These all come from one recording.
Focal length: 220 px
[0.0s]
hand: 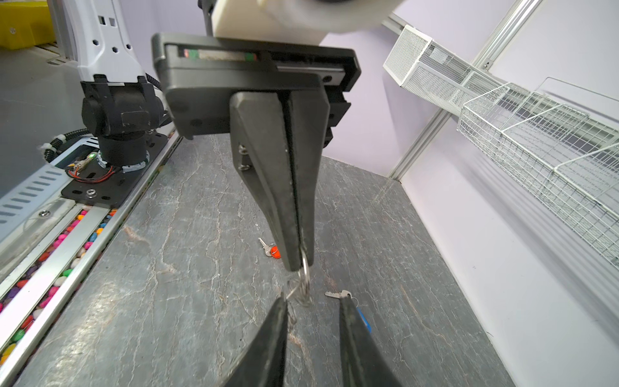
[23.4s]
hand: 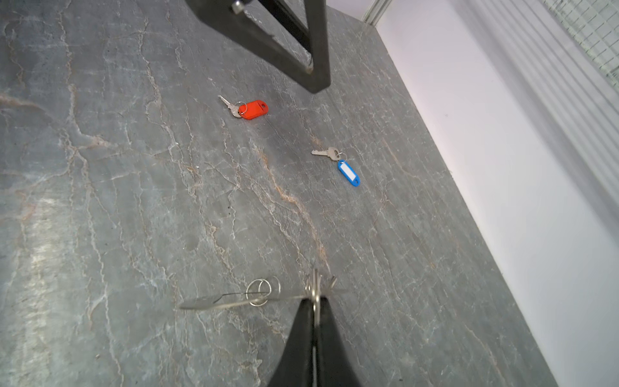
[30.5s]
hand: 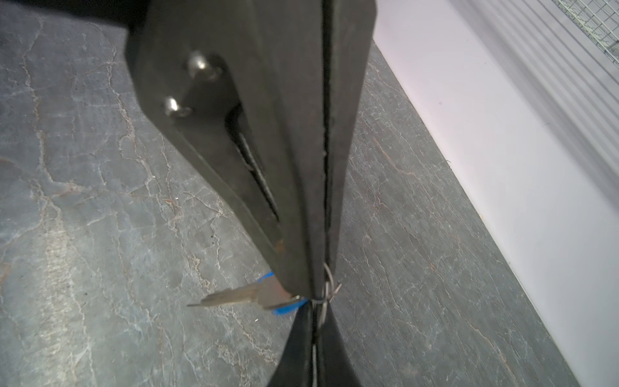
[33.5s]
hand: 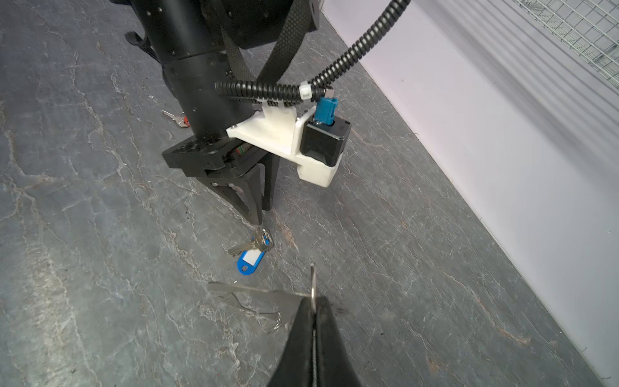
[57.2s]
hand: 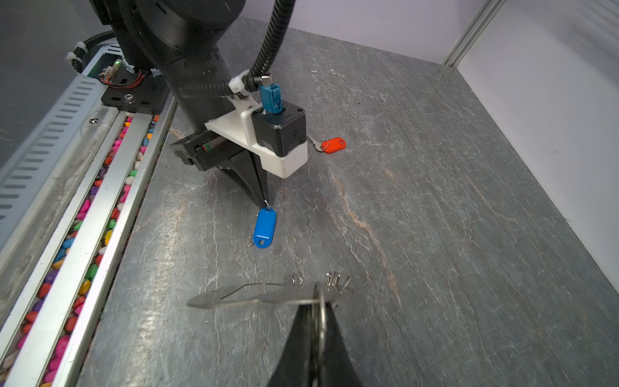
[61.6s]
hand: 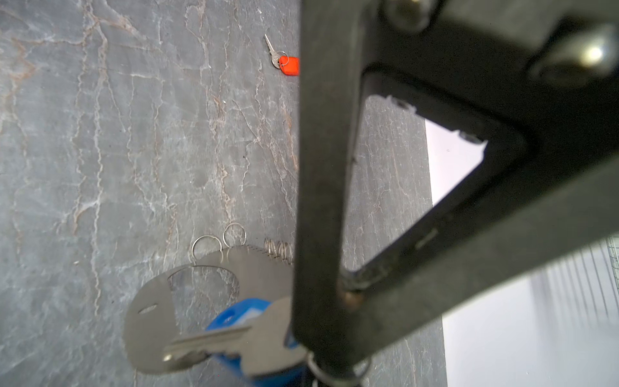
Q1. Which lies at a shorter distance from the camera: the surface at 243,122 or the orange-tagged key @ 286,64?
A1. the surface at 243,122

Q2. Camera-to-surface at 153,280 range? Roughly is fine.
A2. 165 mm

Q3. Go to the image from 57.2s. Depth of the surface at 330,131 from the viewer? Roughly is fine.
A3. 385 mm

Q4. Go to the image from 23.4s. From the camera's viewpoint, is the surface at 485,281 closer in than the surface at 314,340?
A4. no

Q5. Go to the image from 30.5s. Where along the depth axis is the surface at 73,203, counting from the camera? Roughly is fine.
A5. 205 mm

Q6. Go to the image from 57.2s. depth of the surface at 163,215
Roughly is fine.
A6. 245 mm

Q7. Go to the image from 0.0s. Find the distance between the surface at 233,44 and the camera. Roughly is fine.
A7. 99 mm

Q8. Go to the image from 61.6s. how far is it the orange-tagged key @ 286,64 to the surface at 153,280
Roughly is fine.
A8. 260 mm

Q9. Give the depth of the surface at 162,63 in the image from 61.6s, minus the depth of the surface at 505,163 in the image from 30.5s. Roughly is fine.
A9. -253 mm

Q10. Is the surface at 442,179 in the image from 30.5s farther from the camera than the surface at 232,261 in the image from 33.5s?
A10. yes

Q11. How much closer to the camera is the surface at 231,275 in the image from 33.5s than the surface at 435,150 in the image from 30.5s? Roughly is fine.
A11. 265 mm

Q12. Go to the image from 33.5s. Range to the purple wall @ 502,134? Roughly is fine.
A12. 433 mm

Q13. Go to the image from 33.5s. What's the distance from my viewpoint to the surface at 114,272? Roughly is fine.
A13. 205 mm

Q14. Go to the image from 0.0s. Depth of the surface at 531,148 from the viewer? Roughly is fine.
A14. 486 mm

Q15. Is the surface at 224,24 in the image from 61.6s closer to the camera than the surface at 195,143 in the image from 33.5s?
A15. no

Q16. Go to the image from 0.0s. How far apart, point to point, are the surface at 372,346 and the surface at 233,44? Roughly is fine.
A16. 124 mm

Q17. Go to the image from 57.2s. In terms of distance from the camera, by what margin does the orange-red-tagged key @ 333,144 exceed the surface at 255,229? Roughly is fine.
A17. 109 mm

